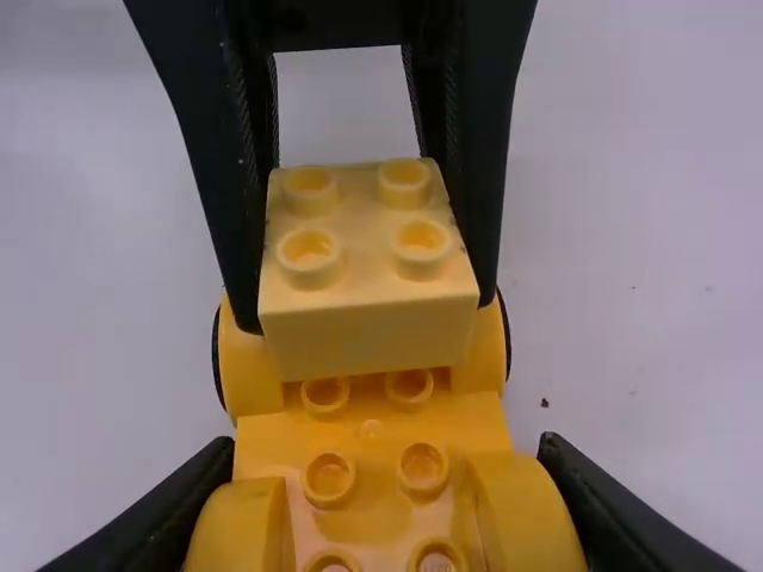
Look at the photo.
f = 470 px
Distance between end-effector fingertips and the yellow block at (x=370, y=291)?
4.3 cm

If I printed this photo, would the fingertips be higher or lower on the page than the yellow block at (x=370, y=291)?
lower

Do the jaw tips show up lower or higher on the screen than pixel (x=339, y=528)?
higher

